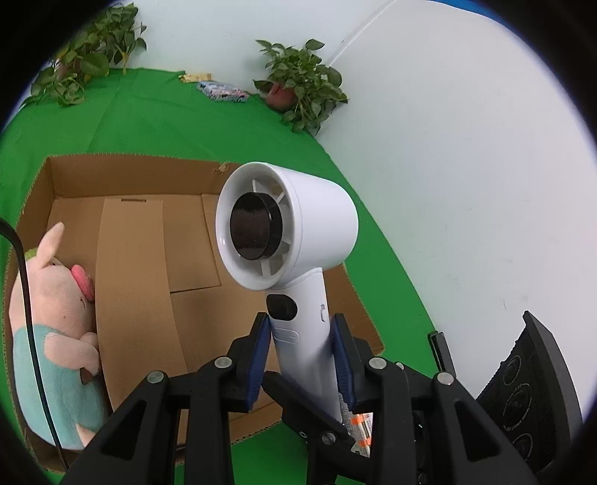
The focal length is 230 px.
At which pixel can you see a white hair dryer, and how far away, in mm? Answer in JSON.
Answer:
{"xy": [287, 224], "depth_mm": 90}

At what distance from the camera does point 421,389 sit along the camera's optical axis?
67mm

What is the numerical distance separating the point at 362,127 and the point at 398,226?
1.493ft

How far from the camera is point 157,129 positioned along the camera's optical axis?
1.411 ft

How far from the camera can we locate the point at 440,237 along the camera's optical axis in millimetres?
650

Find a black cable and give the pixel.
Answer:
(26, 299)

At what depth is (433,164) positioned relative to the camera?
64.1 centimetres

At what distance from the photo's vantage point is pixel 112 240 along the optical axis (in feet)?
0.620

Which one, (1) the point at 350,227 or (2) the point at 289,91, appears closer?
(1) the point at 350,227

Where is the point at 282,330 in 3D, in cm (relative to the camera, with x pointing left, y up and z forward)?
(0.9, -3.5, 10.8)

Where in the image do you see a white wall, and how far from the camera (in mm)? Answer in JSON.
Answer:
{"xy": [466, 168], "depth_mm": 551}

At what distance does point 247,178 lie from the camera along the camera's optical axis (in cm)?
10.0

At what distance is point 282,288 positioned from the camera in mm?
102

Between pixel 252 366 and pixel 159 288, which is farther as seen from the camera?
pixel 159 288

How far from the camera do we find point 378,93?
0.747 metres

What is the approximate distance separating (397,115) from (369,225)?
1.540 feet

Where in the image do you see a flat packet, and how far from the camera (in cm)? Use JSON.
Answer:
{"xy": [222, 91], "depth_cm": 69.9}

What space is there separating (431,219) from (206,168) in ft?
2.223

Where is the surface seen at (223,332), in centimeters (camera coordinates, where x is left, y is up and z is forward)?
(10.4, -9.9, 28.6)

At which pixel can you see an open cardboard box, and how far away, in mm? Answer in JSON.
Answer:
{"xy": [131, 261], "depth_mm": 195}

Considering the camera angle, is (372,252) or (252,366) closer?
(252,366)

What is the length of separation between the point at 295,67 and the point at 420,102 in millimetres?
550
